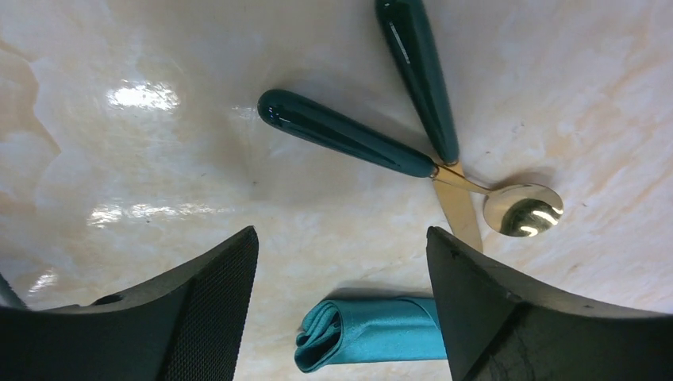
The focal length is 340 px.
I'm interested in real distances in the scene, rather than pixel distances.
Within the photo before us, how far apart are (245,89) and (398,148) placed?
0.07 m

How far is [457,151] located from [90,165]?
0.15 m

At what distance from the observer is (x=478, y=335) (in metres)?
0.09

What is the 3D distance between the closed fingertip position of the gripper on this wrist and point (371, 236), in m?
0.05

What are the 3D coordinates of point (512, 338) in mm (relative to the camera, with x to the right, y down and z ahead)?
(37, 32, 74)

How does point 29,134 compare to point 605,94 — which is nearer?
point 29,134

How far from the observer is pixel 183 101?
0.12 m

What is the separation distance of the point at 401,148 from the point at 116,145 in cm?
11.0

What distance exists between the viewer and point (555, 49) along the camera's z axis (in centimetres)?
13.8

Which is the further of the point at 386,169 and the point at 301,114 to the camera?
the point at 386,169

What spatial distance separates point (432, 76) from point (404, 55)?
1.5 centimetres

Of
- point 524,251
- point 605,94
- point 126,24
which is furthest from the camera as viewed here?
point 524,251

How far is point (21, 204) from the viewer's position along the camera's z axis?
13.2 cm

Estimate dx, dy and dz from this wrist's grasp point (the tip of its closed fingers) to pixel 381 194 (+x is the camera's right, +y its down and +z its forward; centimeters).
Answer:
(2.0, -1.7, 2.6)

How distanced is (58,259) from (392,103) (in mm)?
166

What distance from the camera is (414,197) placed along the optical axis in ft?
0.60

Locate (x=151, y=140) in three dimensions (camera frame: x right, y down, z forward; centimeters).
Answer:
(-7.0, -1.9, 12.5)

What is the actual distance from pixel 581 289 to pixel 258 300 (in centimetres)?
32.3

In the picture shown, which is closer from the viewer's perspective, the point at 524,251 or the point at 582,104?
the point at 582,104

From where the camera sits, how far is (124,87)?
4.34 inches

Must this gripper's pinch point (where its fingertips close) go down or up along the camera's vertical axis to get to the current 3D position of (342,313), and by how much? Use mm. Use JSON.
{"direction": "down", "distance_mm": 60}

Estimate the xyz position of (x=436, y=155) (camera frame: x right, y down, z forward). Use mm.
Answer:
(45, -17, 164)

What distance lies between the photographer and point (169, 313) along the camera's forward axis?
7.3 cm

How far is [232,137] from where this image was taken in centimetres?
13.3

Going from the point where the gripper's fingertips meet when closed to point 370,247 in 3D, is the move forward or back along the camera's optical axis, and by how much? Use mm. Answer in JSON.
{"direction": "forward", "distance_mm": 57}

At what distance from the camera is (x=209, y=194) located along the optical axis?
149 millimetres

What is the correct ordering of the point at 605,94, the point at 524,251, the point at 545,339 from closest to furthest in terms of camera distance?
the point at 545,339
the point at 605,94
the point at 524,251
